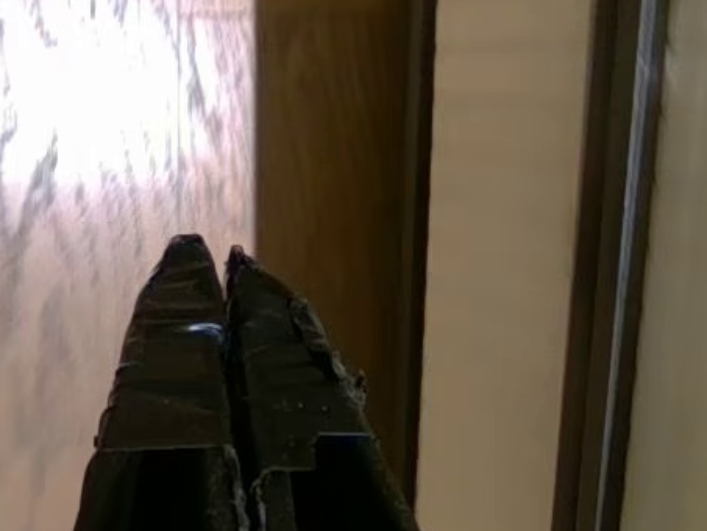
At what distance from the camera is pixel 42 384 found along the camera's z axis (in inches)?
21.68

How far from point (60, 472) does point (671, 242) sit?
1.214 feet

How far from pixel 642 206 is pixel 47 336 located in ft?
1.089

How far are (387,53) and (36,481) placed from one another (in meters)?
0.317

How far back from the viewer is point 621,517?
366 millimetres

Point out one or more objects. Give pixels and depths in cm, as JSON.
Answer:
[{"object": "handle strip", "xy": [603, 239], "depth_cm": 35.2}]

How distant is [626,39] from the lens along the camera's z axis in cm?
33.8

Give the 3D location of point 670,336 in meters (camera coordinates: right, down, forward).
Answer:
(0.096, 0.023, 0.344)

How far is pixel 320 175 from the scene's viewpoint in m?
0.593

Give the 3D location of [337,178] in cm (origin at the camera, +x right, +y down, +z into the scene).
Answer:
(-1.1, -4.9, 59.7)

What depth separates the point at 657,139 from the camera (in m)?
0.345

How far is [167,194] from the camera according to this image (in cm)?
56.0

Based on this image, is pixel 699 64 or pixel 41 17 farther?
pixel 41 17

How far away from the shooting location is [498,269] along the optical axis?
43.3 centimetres

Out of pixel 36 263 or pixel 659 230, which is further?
pixel 36 263

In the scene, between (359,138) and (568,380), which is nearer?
(568,380)

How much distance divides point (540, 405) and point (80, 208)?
0.888 feet

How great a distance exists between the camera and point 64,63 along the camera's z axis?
526mm
